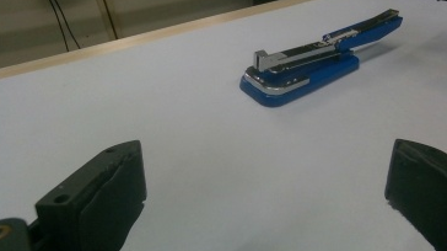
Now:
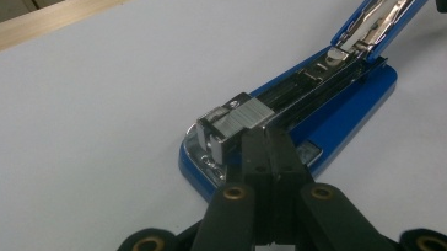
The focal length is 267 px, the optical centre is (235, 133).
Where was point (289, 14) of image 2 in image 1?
[306, 35]
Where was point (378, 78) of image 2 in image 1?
[347, 60]
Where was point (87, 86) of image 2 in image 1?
[192, 56]
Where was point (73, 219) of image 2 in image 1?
[190, 98]
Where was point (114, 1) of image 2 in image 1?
[199, 25]
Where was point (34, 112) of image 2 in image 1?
[166, 63]
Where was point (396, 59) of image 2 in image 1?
[364, 58]
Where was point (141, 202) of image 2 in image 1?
[221, 95]
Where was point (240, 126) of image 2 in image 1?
[272, 57]
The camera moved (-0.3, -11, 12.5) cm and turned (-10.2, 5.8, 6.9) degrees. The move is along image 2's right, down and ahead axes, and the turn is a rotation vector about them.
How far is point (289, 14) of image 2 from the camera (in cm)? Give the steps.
Same point in image 1: (306, 35)
Lens distortion: small
Without the rotation = (306, 35) rotated by (10.2, -5.8, -6.9) degrees = (267, -28)
Disparity in y = -28 − 14 = -42 px
Pixels from centre = -28 − 133 = -161 px
Depth = (focal length × move down − pixels from centre × move ahead) ÷ disparity = (267 × (-11) − (-161) × 12.5) ÷ (-42) = (-2937 − (-2012.5)) ÷ (-42) = -924.5 ÷ (-42) = 22.0 cm
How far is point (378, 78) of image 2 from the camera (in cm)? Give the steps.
Same point in image 1: (347, 60)
Lens distortion: small
Without the rotation = (347, 60) rotated by (10.2, -5.8, -6.9) degrees = (310, -3)
Disparity in y = -3 − 78 = -81 px
Pixels from centre = -3 − 133 = -136 px
Depth = (focal length × move down − pixels from centre × move ahead) ÷ disparity = (267 × (-11) − (-136) × 12.5) ÷ (-81) = (-2937 − (-1700)) ÷ (-81) = -1237 ÷ (-81) = 15.3 cm
